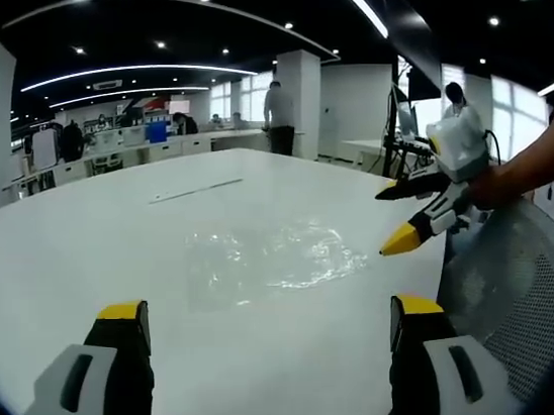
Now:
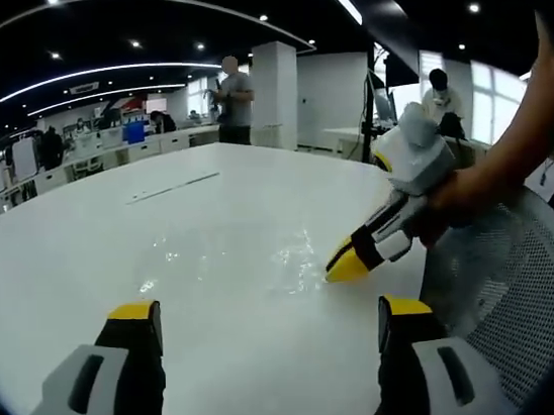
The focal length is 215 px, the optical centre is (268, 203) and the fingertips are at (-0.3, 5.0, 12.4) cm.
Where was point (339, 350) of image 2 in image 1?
[352, 353]
